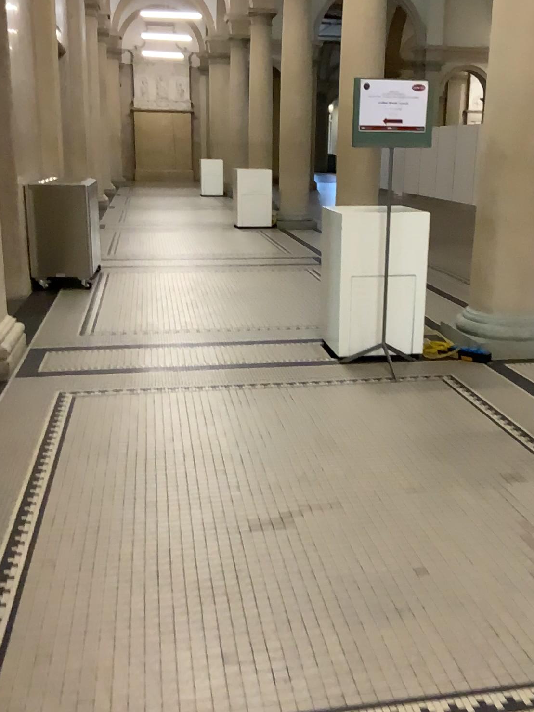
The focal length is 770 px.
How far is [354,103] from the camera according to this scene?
4655 millimetres

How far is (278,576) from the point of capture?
2.64 metres

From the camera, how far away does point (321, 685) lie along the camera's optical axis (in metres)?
2.13

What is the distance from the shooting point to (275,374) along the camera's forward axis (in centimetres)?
491

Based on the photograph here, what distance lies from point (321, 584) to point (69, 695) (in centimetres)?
88

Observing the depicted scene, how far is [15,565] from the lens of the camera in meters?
2.70

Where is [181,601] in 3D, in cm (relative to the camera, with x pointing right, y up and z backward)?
(-27, -78, -250)

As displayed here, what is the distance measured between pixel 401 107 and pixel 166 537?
9.91 feet

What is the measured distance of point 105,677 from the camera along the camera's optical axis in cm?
215

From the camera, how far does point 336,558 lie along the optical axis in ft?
9.03

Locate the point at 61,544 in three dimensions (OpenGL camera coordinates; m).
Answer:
(-0.74, -0.68, -2.84)

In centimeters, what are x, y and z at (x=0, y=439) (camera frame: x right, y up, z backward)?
(-130, -41, -385)

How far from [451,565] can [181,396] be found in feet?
7.12

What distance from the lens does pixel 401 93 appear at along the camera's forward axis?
4626 mm

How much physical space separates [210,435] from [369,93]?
91.1 inches

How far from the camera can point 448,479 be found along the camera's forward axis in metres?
3.38

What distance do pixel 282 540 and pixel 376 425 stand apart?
52.1 inches
